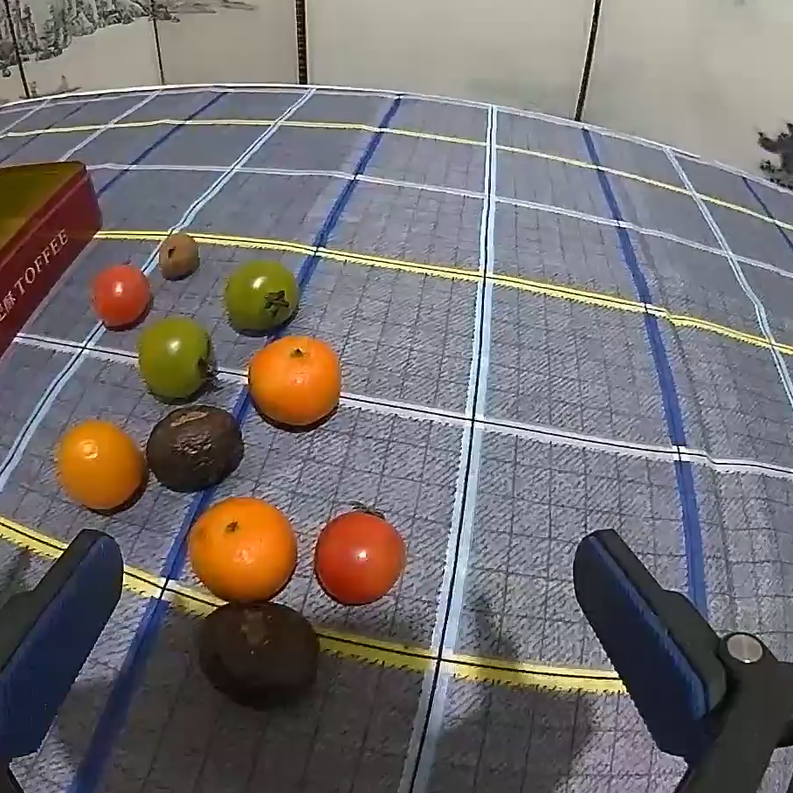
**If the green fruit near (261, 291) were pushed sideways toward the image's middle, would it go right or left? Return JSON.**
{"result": "right"}

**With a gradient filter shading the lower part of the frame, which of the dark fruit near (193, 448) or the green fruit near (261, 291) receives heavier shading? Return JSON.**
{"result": "the dark fruit"}

